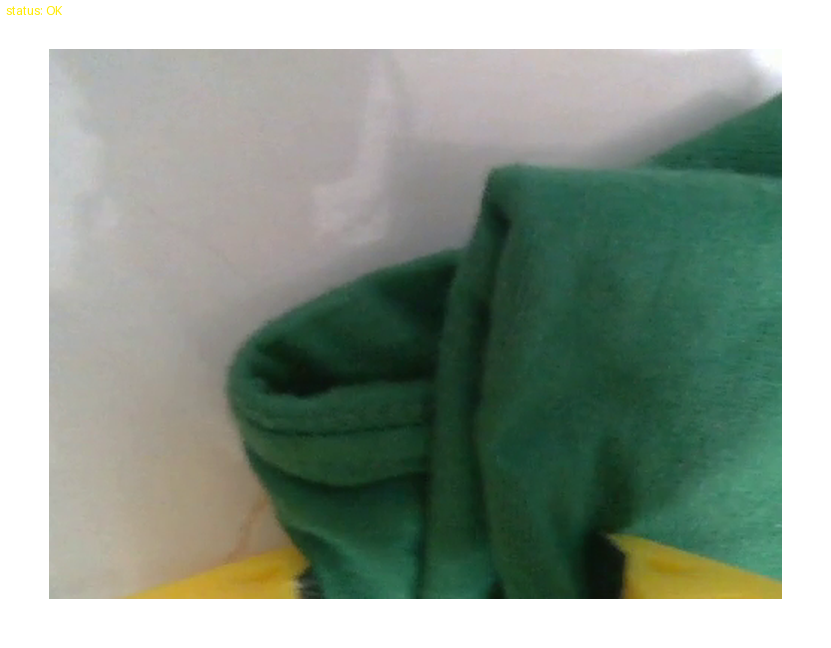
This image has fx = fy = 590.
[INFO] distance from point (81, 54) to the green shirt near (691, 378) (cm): 8.5
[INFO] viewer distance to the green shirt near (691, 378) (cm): 7.9
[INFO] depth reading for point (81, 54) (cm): 6.9
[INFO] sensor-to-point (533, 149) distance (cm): 8.4
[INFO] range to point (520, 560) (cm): 7.8
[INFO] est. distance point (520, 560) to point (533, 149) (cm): 5.7
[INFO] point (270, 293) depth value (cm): 8.2
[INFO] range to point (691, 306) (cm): 7.8
